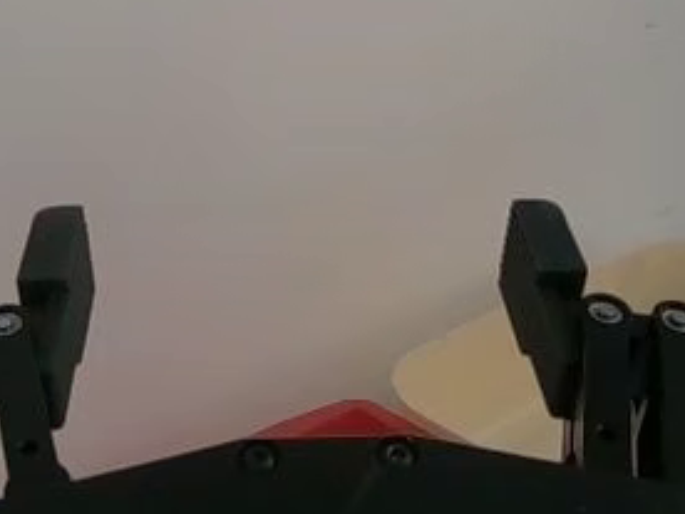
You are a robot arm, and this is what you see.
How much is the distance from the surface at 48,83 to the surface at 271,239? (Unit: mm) Around 168 mm, point to point.
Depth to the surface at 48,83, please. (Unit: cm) The depth is 41.8 cm.
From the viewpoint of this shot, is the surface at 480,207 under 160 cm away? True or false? True.
